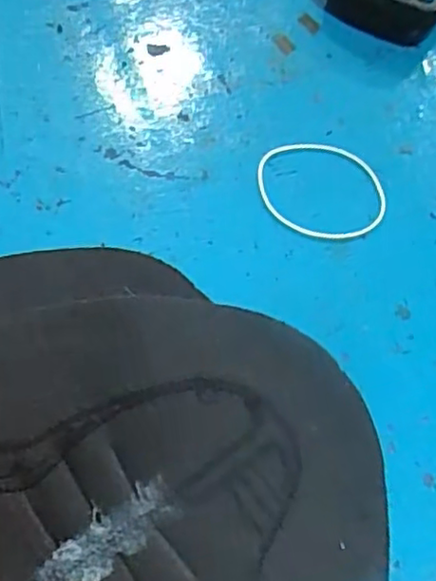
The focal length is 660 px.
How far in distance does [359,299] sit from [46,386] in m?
0.131

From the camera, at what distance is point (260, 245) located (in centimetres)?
28.6

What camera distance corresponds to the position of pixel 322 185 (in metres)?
0.299

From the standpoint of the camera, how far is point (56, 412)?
0.224 metres

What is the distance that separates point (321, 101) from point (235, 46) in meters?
0.058

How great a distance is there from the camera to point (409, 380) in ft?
0.856

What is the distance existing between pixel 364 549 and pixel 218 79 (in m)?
0.230

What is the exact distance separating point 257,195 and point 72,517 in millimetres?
159

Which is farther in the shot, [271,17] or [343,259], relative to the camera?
[271,17]

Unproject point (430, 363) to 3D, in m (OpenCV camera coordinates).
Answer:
(0.086, 0.029, 0.265)

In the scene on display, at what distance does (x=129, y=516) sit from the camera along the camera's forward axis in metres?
0.210

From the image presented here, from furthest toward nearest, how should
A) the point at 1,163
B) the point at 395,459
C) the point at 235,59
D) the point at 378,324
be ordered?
the point at 235,59 > the point at 1,163 > the point at 378,324 > the point at 395,459

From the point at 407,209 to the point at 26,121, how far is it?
0.182 meters

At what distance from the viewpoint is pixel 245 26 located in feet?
1.139

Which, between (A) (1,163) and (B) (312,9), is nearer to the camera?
(A) (1,163)

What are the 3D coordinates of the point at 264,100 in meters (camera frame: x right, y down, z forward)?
(0.023, -0.095, 0.324)

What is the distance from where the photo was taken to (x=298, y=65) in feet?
1.104

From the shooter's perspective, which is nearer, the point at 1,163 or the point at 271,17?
the point at 1,163

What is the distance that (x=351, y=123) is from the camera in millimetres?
318

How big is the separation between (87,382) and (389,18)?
24.6 centimetres

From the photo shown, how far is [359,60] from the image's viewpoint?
13.36 inches

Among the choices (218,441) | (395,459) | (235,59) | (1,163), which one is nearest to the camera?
(218,441)

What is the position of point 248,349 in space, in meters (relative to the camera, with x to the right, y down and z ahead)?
(0.011, 0.021, 0.239)
